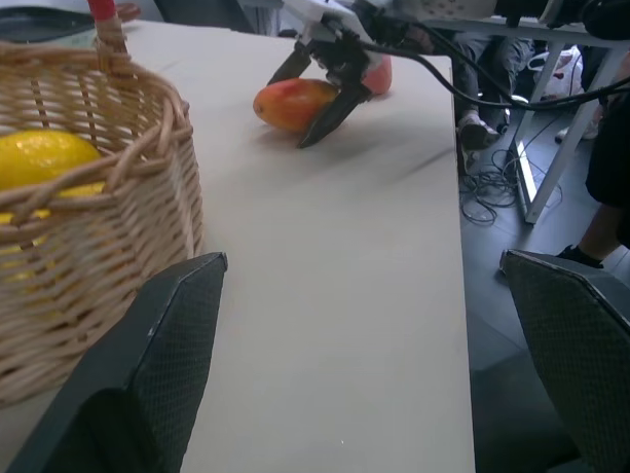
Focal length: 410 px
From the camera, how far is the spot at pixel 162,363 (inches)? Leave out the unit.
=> 2.5
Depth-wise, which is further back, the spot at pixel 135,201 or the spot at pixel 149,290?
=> spot at pixel 135,201
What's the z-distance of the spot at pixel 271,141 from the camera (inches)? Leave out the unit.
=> 16.4
